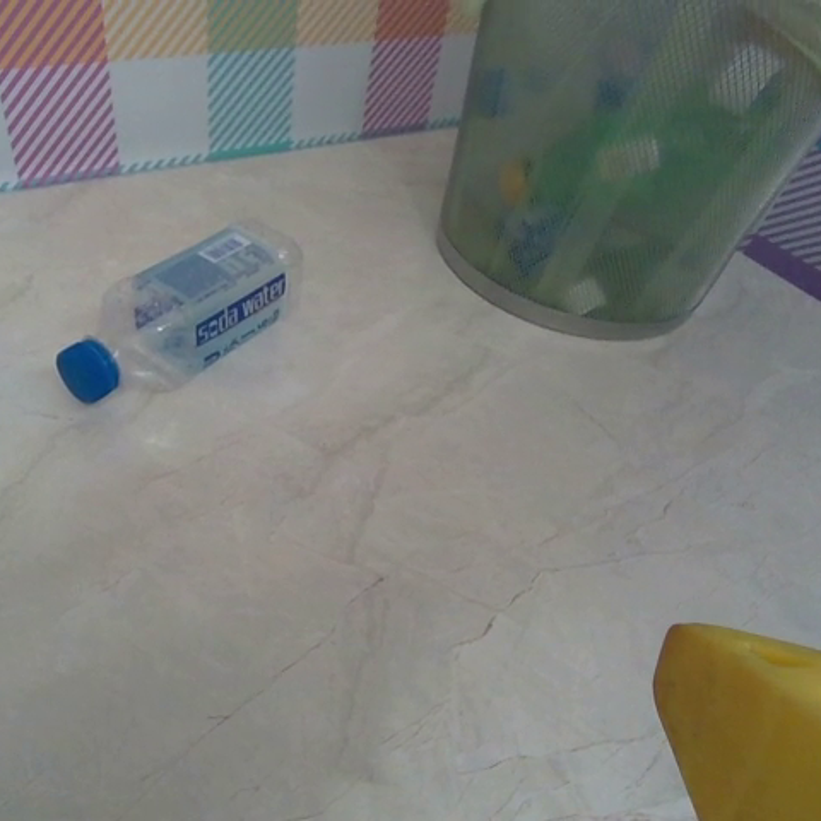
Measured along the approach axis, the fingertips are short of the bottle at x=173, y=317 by 281 millimeters.
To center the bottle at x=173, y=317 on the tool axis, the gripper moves 76 millimeters to the left and 41 millimeters down.
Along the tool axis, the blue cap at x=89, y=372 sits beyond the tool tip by 255 millimeters.
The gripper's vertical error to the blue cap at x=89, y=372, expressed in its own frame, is 62 millimeters down.
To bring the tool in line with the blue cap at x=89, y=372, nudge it left.
